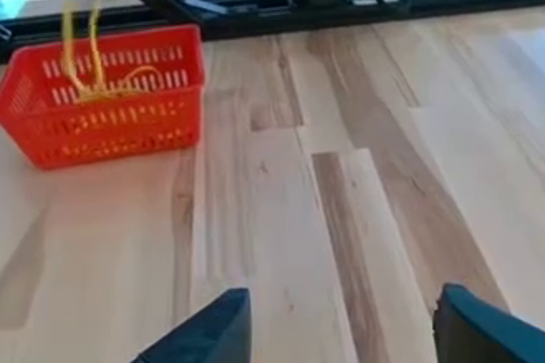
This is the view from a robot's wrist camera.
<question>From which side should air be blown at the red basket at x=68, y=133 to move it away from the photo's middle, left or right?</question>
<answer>Right.</answer>
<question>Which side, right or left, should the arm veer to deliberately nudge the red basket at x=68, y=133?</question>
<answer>Left.</answer>
